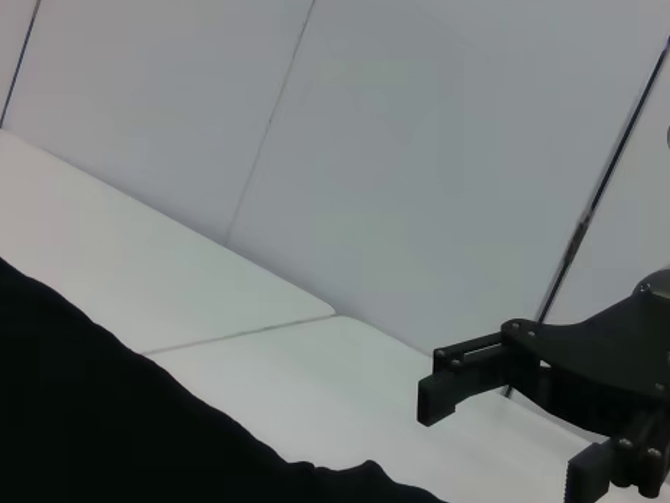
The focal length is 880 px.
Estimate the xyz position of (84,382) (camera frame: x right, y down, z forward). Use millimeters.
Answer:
(-166, 87, 580)

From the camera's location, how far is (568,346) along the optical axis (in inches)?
16.81

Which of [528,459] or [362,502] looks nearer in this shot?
[362,502]

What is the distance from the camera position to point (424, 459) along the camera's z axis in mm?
694

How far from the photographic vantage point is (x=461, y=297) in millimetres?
958

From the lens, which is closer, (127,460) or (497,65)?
(127,460)

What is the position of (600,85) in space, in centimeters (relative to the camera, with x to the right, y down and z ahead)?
(26.5, -16.6, 88.9)

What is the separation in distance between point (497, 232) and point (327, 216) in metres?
0.20

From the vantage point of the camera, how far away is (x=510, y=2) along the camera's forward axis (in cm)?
91.8

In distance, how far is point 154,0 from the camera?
3.575ft

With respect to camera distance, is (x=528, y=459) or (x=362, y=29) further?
(x=362, y=29)

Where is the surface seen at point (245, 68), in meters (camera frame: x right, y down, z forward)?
(-0.107, -0.220, 1.044)

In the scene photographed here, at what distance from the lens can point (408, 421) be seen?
2.479ft

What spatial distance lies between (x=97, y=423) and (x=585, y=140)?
1.906 ft

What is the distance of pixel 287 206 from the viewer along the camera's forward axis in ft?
3.39

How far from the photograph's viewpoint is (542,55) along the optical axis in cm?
90.9

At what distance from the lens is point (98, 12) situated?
1124mm

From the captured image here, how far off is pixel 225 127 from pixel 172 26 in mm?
148

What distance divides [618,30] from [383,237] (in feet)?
1.05

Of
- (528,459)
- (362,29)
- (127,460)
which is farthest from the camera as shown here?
(362,29)

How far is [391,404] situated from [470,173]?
291mm

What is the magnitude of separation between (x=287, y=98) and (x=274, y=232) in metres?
0.16

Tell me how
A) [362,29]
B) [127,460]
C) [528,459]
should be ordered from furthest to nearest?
[362,29], [528,459], [127,460]
